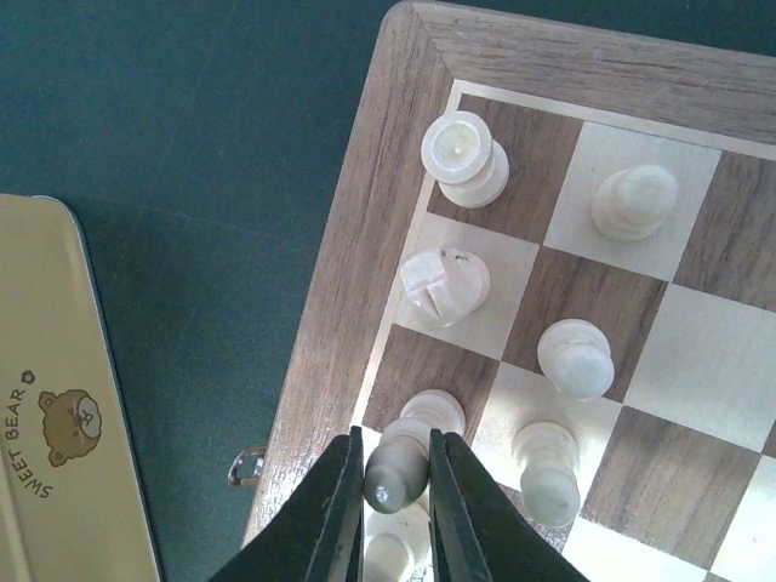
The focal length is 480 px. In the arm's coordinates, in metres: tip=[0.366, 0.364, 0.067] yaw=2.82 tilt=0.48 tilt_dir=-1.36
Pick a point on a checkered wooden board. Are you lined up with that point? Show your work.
Checkered wooden board: at (677, 475)
Spot straight below the gripper: (396, 457)
Offset right in the picture: about 0.060 m
Offset up in the picture: about -0.009 m
Picture right, in the arm's axes = (cos(yaw), sin(yaw)) = (cos(2.82), sin(2.82)) = (-0.949, 0.316)
Picture up, in the arm's axes = (-sin(yaw), cos(yaw)) = (-0.316, -0.949)
Move = offset right * picture right + offset up * picture up = 0.060 * (-0.949, 0.316) + (-0.009) * (-0.316, -0.949) = (-0.054, 0.028) m
Goal = tip + move = (0.366, 0.364) + (-0.054, 0.028) = (0.312, 0.392) m
Distance to move = sqrt((-0.054)^2 + 0.028^2) = 0.061 m
Lined up (within 0.02 m)? 0.061 >= 0.02, so no
